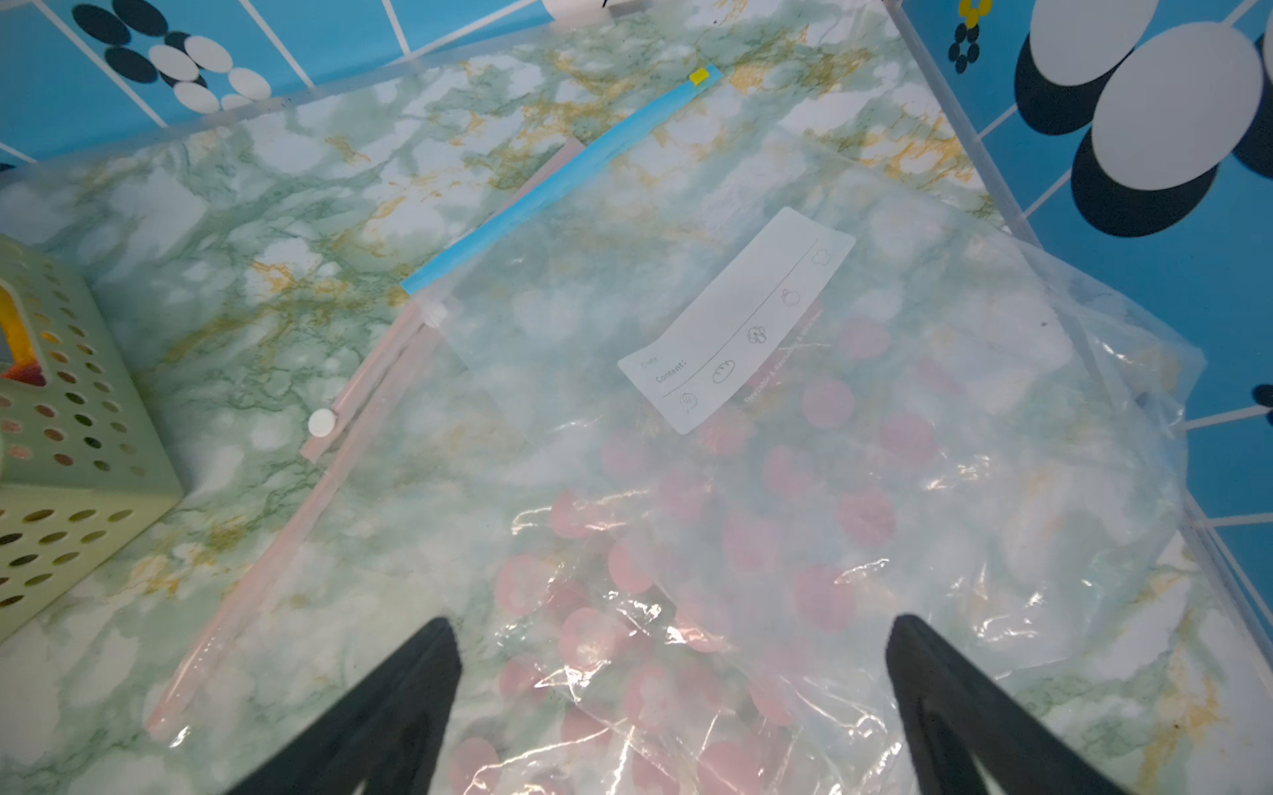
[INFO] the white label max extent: 0.167 m
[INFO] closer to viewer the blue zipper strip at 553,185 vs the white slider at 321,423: the white slider
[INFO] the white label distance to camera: 0.287 m
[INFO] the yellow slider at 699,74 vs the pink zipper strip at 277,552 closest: the pink zipper strip
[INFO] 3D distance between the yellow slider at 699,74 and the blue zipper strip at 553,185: 0.141 m
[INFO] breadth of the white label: 0.059 m
